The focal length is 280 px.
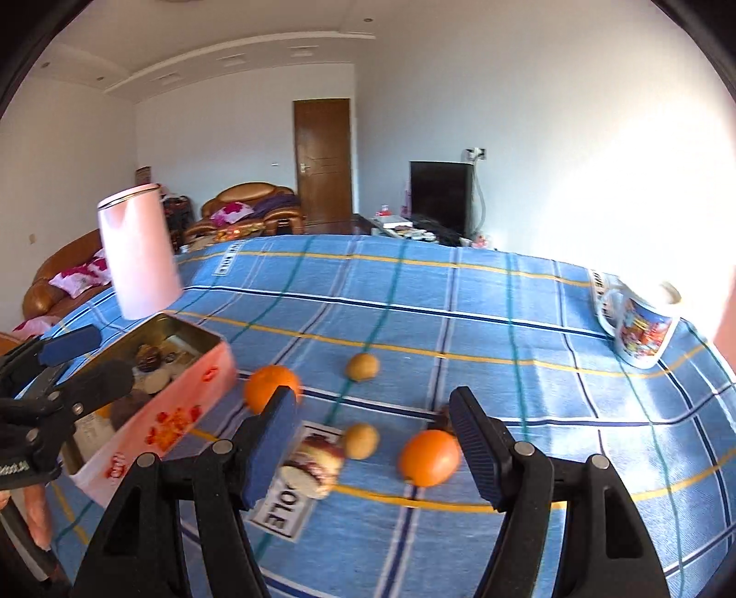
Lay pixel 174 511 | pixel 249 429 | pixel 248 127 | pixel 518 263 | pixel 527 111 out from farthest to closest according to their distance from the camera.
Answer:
pixel 248 127
pixel 527 111
pixel 518 263
pixel 249 429
pixel 174 511

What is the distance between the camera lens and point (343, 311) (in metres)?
0.353

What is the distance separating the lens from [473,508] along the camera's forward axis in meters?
0.139

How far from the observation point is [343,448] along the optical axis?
0.176 metres

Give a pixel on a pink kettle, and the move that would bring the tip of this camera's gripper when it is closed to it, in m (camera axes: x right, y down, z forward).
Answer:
(138, 258), offset (-0.370, -0.130, 0.200)

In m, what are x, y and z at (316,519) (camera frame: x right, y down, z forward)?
(-0.033, 0.124, 0.139)

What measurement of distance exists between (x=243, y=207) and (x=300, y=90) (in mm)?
2043

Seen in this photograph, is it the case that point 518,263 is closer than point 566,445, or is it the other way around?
point 566,445

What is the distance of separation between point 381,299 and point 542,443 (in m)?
0.254

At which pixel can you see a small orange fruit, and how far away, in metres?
[429, 458], 0.152 metres

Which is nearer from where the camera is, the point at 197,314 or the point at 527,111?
the point at 197,314

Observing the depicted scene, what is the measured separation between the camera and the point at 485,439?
2.96 inches

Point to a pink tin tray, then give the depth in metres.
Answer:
(175, 414), 0.177 metres

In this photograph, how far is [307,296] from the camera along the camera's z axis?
15.06 inches

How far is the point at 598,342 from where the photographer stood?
27.5 cm

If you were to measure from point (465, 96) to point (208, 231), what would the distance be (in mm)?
2974

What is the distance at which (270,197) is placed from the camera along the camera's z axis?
328.3 centimetres

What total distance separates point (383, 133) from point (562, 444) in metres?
3.355

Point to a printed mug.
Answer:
(637, 322)

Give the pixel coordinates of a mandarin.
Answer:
(272, 387)

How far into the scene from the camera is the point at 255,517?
0.135m

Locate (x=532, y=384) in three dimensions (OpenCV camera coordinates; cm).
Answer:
(14.9, 6.3, 22.6)
